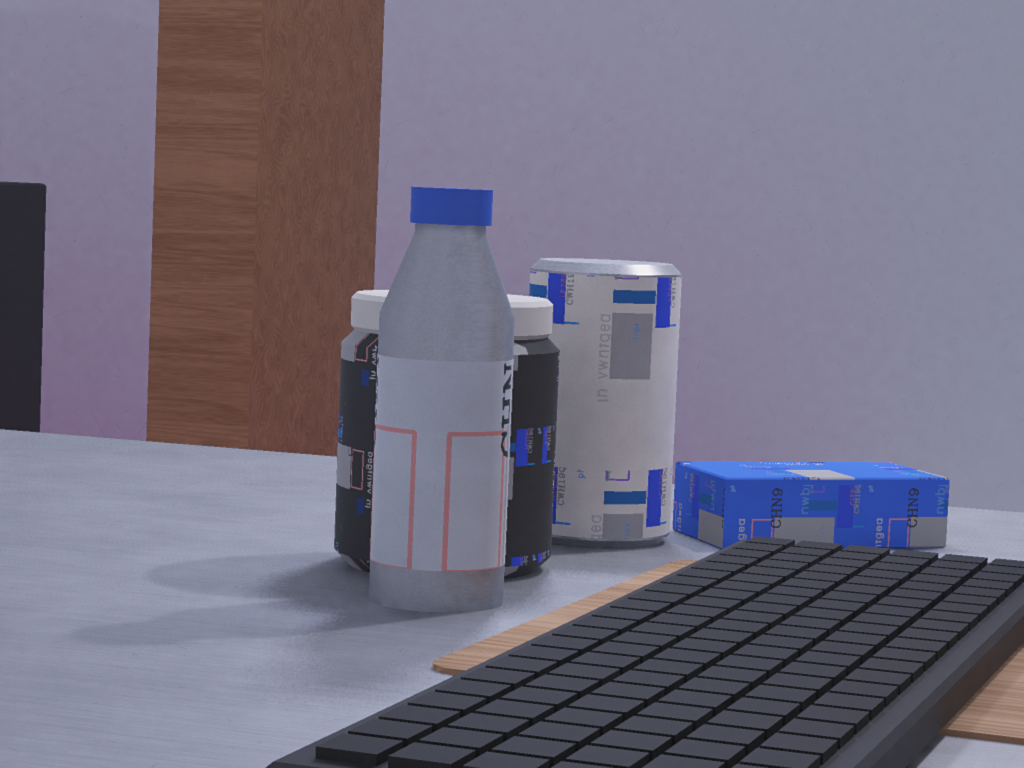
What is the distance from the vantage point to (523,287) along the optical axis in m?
4.988

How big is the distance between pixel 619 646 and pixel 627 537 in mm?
320

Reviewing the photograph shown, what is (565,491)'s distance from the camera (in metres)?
1.054

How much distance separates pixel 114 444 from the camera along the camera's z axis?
4.492ft

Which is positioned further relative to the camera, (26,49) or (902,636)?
(26,49)

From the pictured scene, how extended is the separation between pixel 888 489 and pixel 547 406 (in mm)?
198

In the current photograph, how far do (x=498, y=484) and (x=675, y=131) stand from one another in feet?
14.195

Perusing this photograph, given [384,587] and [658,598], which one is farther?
[384,587]

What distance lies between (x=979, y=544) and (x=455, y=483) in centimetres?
33.2

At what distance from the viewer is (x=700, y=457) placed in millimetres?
5290

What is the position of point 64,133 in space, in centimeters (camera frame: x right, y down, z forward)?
(-79.8, -44.7, 439.5)

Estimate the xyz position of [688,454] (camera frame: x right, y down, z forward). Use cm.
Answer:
(37.7, 15.1, 527.1)

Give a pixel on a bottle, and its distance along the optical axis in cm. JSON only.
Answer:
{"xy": [443, 414], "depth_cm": 88.1}

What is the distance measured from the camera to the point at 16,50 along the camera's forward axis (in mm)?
4330

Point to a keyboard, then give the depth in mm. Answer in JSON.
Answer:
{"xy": [722, 670], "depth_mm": 706}

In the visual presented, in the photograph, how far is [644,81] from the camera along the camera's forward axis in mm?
5112

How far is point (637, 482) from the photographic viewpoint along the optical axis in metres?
1.055

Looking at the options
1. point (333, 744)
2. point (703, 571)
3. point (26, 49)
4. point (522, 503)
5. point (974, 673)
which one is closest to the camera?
point (333, 744)

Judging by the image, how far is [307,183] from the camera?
2763 mm
